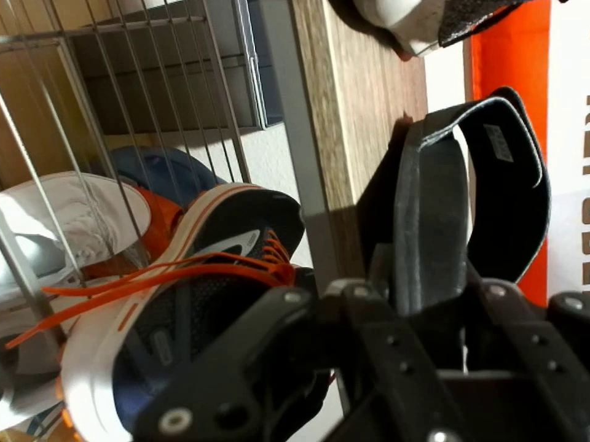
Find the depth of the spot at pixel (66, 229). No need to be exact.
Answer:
44 centimeters.
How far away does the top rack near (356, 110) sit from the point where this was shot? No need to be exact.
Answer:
19 centimeters.
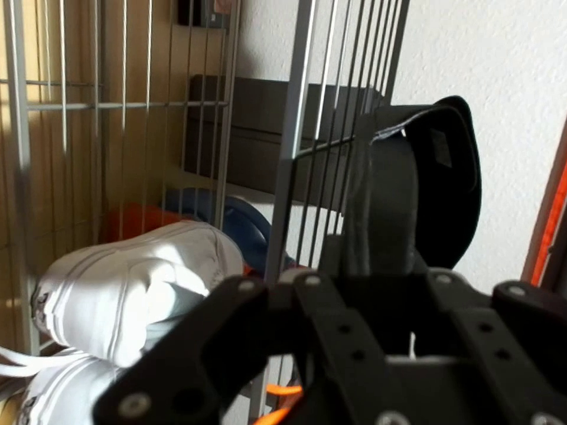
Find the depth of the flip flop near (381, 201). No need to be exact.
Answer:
14 centimeters.
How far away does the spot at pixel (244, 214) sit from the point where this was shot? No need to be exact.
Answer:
81 centimeters.
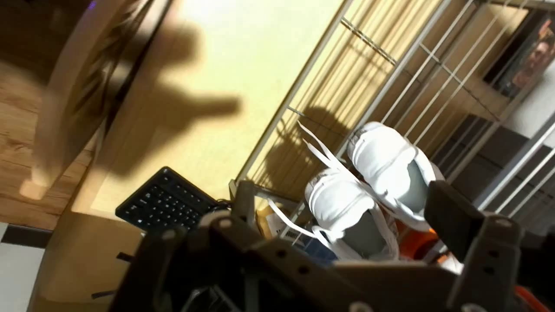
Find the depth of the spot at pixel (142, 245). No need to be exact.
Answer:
10 centimeters.
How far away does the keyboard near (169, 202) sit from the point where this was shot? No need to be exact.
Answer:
65 centimeters.
